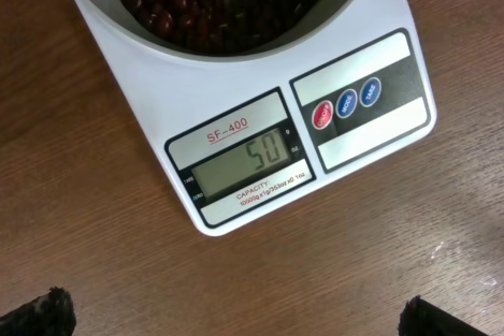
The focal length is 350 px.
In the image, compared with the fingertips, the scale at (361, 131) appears higher.
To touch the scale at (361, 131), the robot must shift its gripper 6.6 centimetres to the right, 1.7 centimetres up and 11.8 centimetres forward.
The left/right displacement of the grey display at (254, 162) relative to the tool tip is 0.6 centimetres to the right.
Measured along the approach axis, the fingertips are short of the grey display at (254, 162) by 10.7 centimetres.
